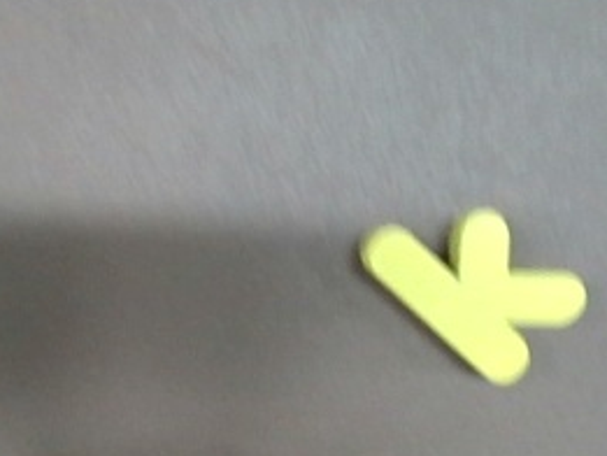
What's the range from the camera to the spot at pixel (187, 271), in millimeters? 152 millimeters
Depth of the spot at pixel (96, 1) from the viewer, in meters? 0.149 meters
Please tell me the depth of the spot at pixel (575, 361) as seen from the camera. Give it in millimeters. 160 millimeters
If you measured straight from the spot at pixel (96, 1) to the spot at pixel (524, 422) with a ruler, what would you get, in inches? 4.0 inches
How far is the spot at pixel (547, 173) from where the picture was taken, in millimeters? 159 millimeters
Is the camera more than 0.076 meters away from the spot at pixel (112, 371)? yep
